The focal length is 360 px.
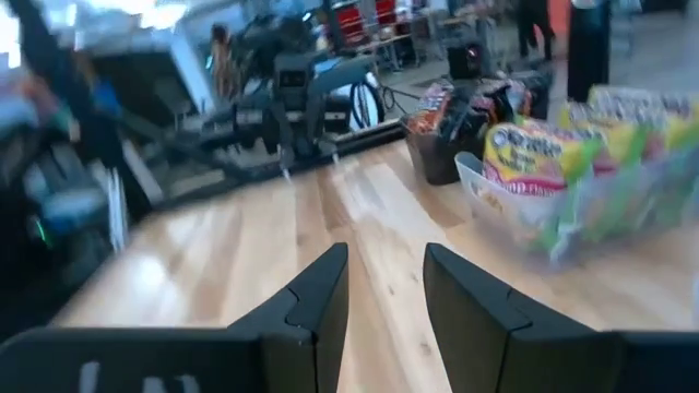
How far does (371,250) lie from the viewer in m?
0.393

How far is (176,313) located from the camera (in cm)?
38.4

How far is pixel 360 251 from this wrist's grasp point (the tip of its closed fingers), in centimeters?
29.0

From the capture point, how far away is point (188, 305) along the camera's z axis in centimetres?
39.3

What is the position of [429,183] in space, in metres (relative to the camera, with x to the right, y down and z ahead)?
(0.105, -0.021, 0.495)

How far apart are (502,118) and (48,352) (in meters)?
0.570

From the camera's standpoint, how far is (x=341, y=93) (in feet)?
1.894

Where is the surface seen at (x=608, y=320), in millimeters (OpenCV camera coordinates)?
(177, 84, 242)

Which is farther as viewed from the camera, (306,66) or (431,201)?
(306,66)

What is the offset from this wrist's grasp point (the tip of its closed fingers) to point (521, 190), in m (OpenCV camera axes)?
(0.132, -0.026, 0.192)

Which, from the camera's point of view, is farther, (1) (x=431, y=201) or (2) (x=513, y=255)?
(1) (x=431, y=201)

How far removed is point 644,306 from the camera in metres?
0.243

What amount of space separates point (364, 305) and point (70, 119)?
0.653 m

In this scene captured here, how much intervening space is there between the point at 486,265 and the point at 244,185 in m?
0.519

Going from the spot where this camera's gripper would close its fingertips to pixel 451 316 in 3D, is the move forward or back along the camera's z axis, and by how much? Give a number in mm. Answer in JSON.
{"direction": "back", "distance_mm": 27}

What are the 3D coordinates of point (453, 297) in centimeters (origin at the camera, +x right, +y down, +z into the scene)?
(2.3, 2.2, 8.0)

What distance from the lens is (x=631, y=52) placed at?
2.982 meters

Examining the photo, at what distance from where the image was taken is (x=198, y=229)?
1.873ft

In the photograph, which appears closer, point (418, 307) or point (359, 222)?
point (418, 307)

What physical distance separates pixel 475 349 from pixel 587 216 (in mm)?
283

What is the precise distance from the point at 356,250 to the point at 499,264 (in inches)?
6.03

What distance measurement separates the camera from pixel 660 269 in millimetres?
266

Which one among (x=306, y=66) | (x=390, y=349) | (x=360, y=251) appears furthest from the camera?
(x=306, y=66)

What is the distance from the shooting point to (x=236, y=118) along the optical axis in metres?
0.544

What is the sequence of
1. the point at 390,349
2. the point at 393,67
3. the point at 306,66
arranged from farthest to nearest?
1. the point at 393,67
2. the point at 306,66
3. the point at 390,349

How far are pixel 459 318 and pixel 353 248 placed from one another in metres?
0.329

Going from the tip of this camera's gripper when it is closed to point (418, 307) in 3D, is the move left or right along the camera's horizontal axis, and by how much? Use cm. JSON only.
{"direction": "right", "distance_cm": 4.4}
